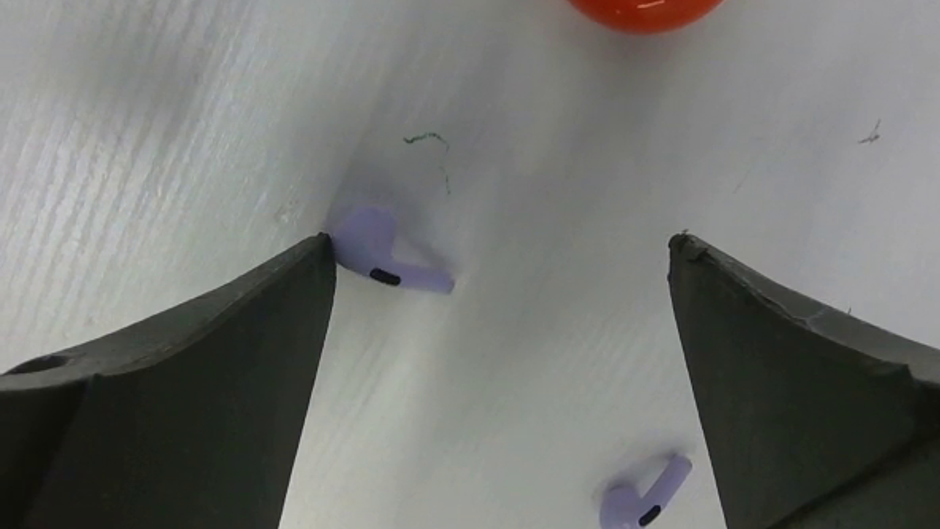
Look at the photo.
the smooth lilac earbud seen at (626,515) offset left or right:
4 cm to the right
